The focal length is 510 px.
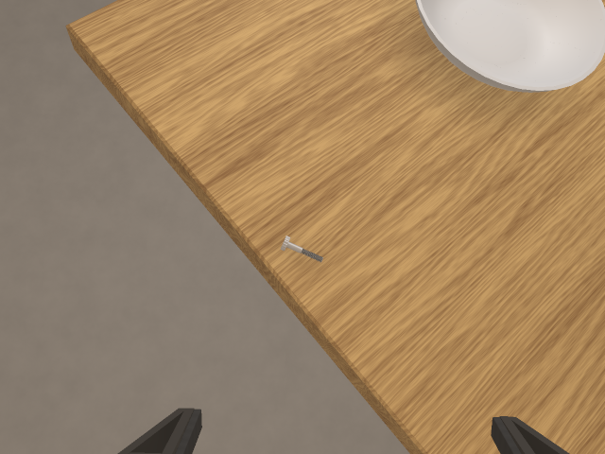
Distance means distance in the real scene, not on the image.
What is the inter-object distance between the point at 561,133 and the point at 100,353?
1.01 meters

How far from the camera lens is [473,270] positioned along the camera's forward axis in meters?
0.35

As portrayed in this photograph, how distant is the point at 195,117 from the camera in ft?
1.16

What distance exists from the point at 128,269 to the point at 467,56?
0.96m

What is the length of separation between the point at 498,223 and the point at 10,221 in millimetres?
1131

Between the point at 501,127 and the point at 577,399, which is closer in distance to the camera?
the point at 577,399

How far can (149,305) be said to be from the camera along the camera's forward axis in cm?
115.9

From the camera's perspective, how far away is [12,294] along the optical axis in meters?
1.11

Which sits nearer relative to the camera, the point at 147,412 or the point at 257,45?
the point at 257,45

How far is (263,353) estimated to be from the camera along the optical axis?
3.837 ft

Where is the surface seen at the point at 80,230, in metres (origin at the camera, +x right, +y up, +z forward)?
(-0.513, -0.008, 1.186)

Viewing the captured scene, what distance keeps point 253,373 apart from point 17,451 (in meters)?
0.49

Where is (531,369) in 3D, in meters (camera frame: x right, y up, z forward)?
(0.151, -0.094, 0.337)

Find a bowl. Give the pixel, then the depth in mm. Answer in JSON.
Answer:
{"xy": [518, 40], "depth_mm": 425}

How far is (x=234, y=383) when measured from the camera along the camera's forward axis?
3.731ft

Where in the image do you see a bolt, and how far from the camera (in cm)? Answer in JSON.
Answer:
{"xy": [300, 250], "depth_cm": 32.8}

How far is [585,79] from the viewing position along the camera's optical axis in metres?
0.43

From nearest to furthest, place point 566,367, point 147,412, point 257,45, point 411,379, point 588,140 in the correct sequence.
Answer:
point 411,379, point 566,367, point 257,45, point 588,140, point 147,412

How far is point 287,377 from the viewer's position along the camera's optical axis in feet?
3.81
